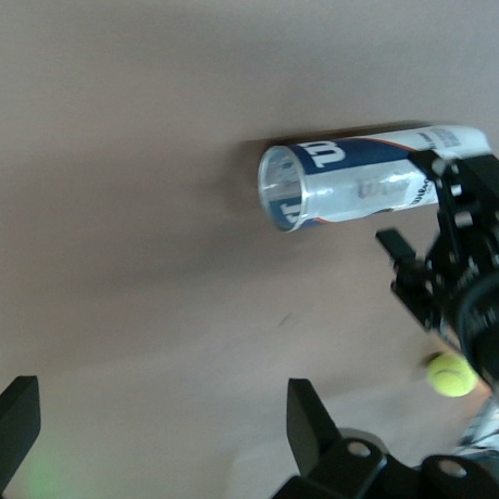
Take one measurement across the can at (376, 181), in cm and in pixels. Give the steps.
True span: about 6.8 cm
Edge pixels: (370, 135), (380, 212)
Apparent span = sqrt((380 - 370)^2 + (212 - 135)^2) = 78 px
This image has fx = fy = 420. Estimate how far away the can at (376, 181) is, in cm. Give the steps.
Depth = focal length * true span / apparent span = 420 * 6.8 / 78 = 36.6 cm
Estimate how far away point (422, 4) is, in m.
0.364
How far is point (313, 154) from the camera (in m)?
0.347
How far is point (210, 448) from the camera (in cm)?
61.1
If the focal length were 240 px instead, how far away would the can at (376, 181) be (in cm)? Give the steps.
Depth = focal length * true span / apparent span = 240 * 6.8 / 78 = 20.9 cm
